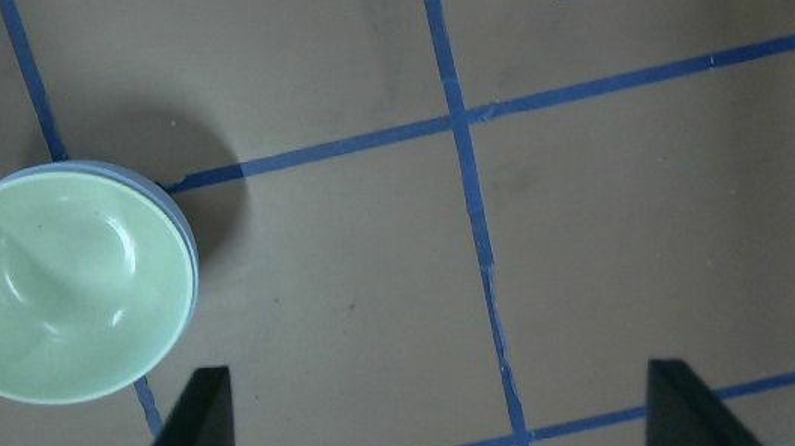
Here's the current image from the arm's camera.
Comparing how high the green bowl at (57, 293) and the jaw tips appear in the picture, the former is higher.
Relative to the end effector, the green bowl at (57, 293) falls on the left.
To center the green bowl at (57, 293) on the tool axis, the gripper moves 0.216 metres left and 0.075 metres down.
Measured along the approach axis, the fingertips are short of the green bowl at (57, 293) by 0.268 metres.
